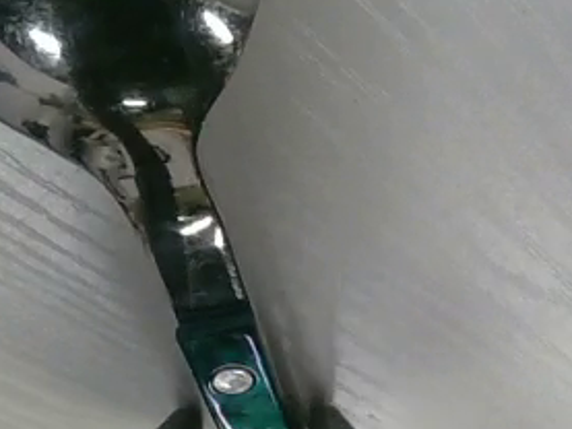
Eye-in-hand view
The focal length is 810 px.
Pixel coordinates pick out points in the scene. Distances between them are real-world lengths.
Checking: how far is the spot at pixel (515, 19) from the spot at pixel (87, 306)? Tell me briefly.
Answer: Close to 73 millimetres.
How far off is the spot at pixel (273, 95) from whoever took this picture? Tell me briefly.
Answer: Roughly 104 millimetres from the viewpoint.
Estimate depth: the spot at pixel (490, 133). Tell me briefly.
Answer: Close to 110 millimetres.
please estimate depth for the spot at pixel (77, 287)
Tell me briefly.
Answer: 122 millimetres or so.
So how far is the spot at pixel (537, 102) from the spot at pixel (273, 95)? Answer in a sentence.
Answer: I get 34 millimetres.
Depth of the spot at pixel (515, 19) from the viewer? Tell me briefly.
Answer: Maybe 100 millimetres.
